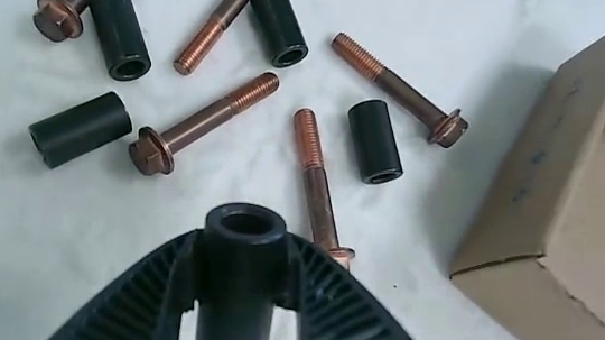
Input: Longest visible extent of the short sleeve at (375, 140) (cm)? Digits only.
Output: 3.7
Input: What's the spatial distance between the short sleeve at (375, 140) and the black sleeve at (241, 294) (cm)? Digits only.
Output: 11.9
Input: What would you say the width of the short sleeve at (375, 140) is (cm)? Digits only.
Output: 1.8
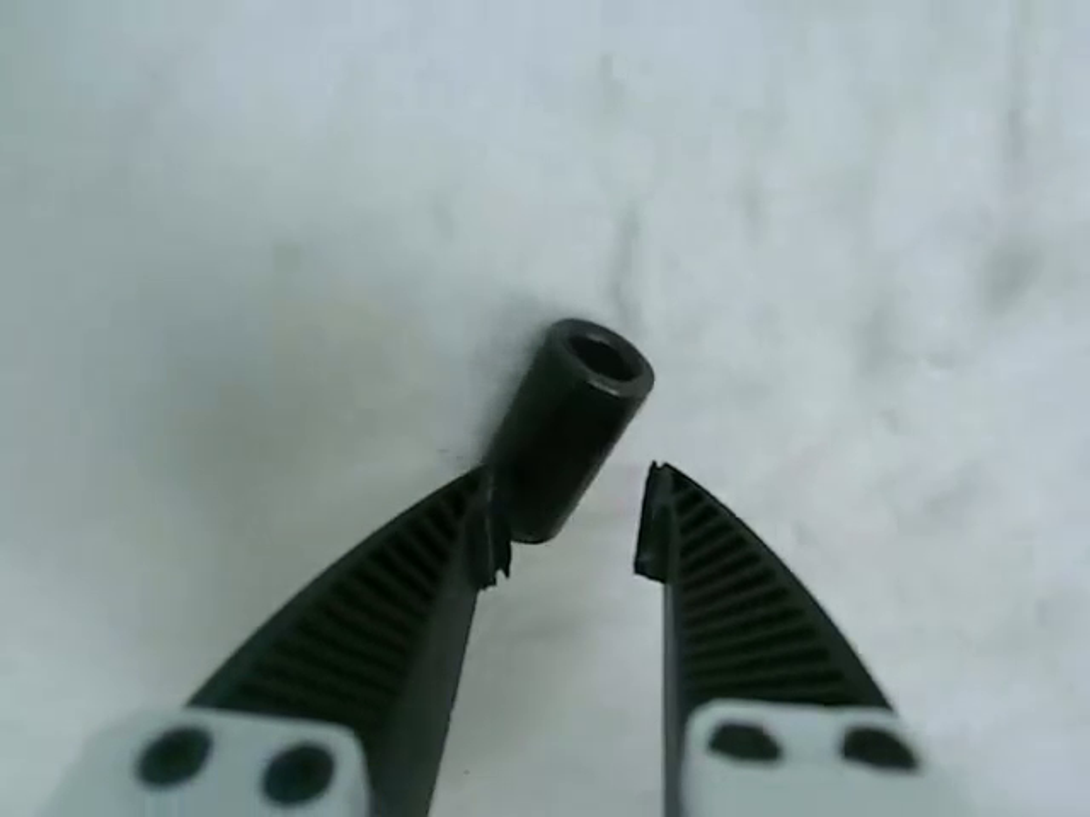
Input: Longest visible extent of the black sleeve (cm)? Digits only.
Output: 3.7
Input: What would you say the width of the black sleeve is (cm)? Digits only.
Output: 1.8
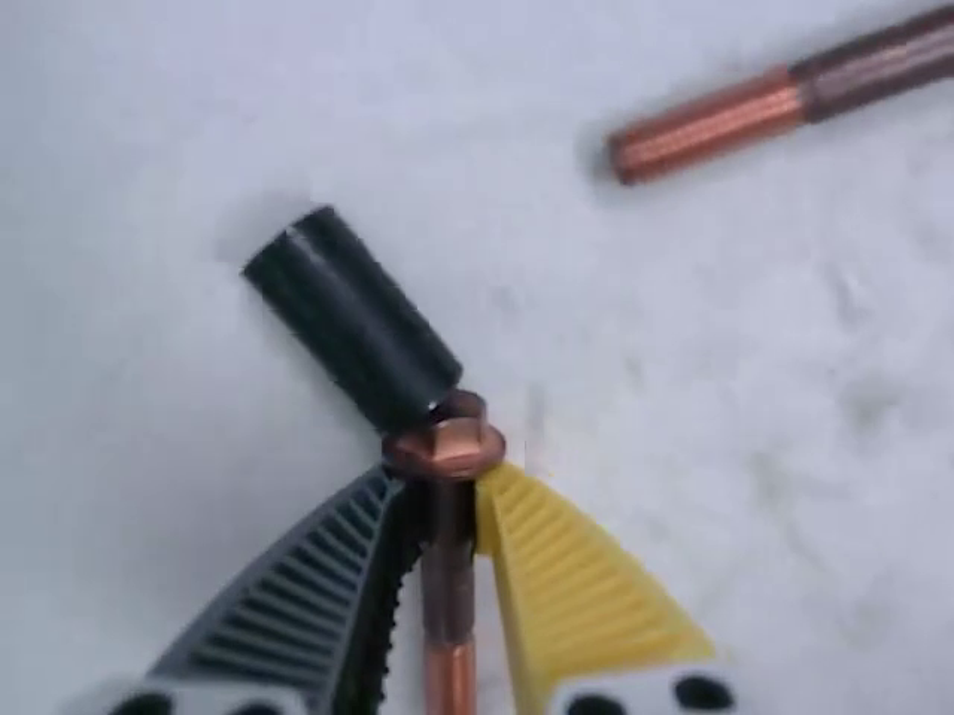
Input: Longest visible extent of the loose sleeve (cm)? Digits only.
Output: 3.8
Input: What would you say the width of the loose sleeve is (cm)? Digits only.
Output: 1.9
